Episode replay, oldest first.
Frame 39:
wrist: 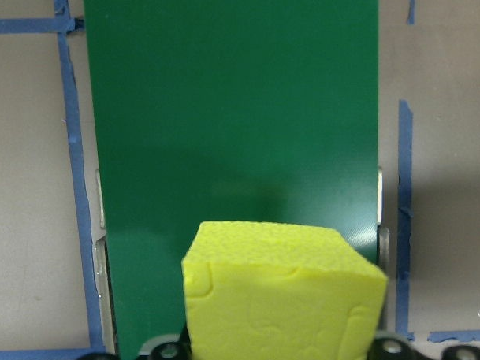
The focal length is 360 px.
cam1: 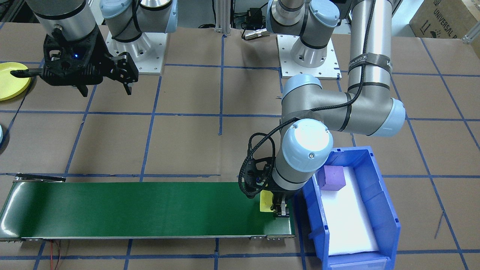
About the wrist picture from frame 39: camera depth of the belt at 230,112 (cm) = 19.2
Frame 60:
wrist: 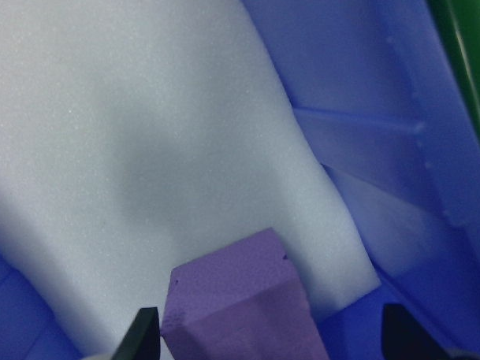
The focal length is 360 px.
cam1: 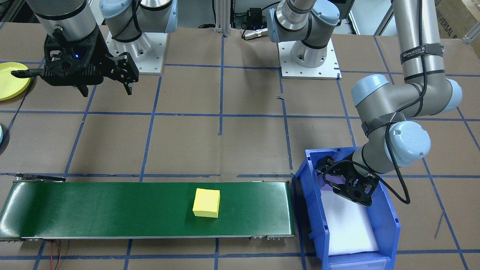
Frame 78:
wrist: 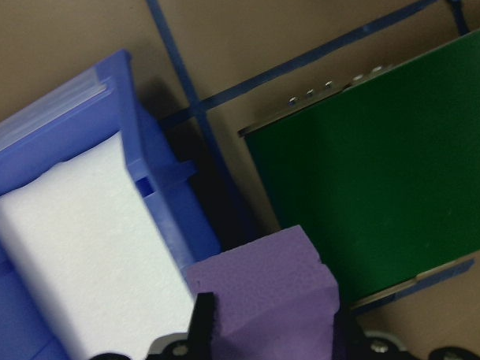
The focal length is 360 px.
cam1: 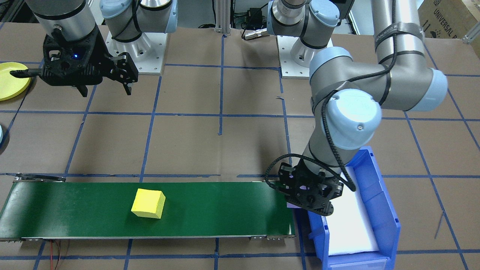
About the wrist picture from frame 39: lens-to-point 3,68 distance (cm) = 25.5
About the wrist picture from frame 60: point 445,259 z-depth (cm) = 11.6
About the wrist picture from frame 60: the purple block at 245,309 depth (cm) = 14.6
